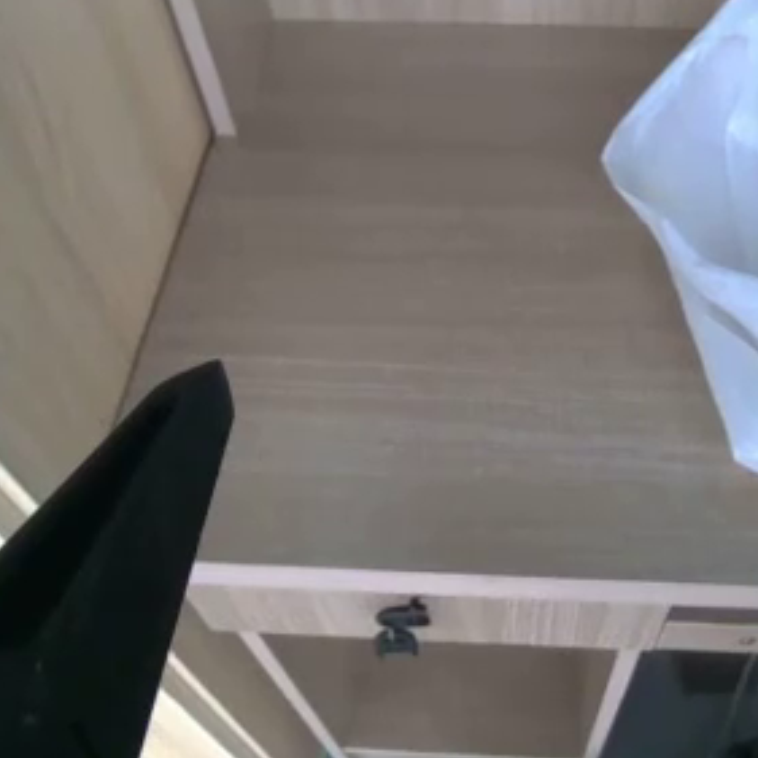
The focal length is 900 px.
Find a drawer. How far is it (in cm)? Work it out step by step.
Pixel: (238, 608)
Edges: (197, 608), (658, 628)
Span in the image = √((658 − 197)² + (628 − 608)²) = 461 px
Actual span ≈ 27.1 cm
Depth = focal length × actual span / span in the image = 900 × 27.1 / 461 = 52.9 cm
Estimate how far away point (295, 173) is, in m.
0.60
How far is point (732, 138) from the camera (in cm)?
55.2
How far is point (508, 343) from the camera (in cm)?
52.0
